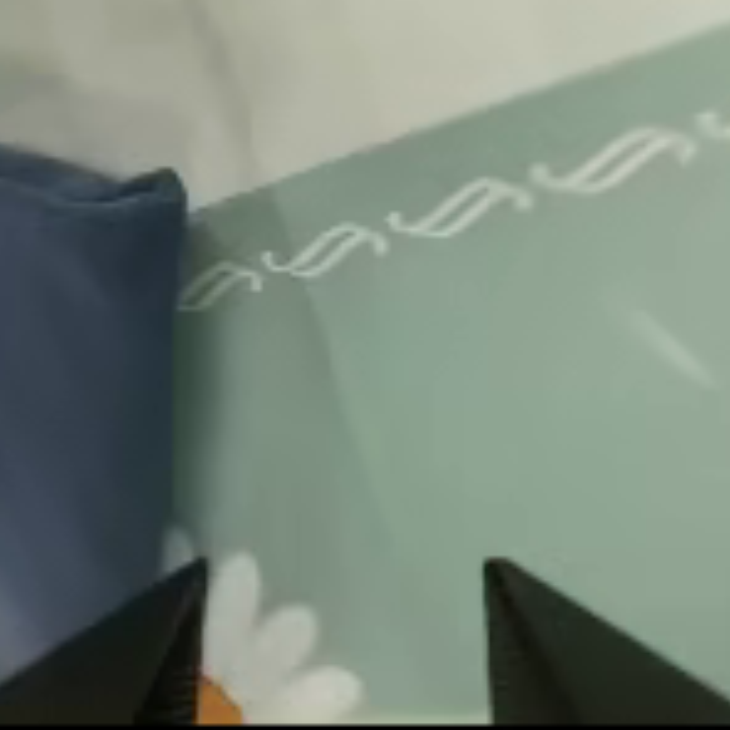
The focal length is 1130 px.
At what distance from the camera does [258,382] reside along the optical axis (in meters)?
0.30

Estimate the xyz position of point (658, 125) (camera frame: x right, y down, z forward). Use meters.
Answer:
(0.063, -0.051, 0.243)

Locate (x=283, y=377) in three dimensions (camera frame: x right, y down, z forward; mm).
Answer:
(-21, 3, 294)

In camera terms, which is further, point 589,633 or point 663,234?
point 663,234

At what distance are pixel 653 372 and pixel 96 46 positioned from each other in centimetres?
16.7

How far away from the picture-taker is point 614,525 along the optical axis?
0.26 meters

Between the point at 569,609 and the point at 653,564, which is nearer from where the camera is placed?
the point at 569,609

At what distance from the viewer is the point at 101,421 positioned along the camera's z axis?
1.021 ft

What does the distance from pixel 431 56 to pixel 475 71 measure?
0.45 inches

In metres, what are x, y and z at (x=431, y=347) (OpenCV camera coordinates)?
(0.016, -0.004, 0.274)

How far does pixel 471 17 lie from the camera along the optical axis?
0.26m

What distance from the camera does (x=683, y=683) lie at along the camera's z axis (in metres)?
0.14

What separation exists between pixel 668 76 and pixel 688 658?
131mm

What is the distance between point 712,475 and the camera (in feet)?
0.82

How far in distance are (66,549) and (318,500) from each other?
3.27 inches

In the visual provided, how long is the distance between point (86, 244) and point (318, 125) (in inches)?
2.76

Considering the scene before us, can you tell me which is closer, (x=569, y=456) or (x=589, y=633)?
(x=589, y=633)

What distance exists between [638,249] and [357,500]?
97 millimetres

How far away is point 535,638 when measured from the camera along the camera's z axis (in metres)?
0.16

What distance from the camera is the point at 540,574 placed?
27.5 cm

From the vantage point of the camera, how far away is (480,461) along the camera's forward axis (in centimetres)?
27.4
